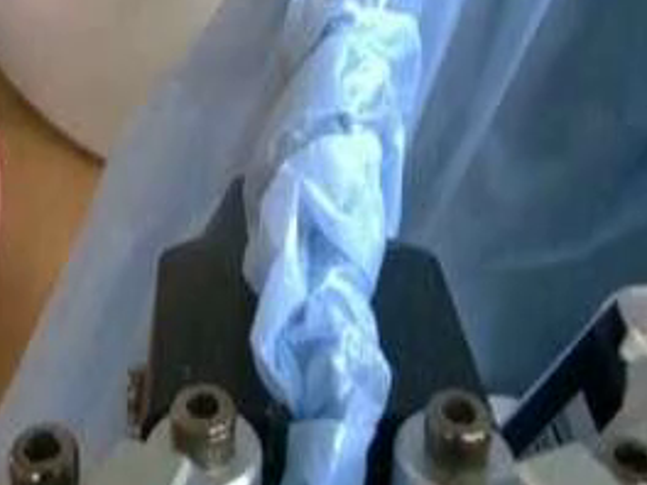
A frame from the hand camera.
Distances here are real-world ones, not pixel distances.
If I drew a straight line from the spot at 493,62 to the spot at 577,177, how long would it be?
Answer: 0.048 m
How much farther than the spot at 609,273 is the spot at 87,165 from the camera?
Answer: 0.193 m
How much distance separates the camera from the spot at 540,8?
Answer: 0.199 m
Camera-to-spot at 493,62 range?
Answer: 0.206 m
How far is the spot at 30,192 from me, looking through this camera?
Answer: 0.425 m
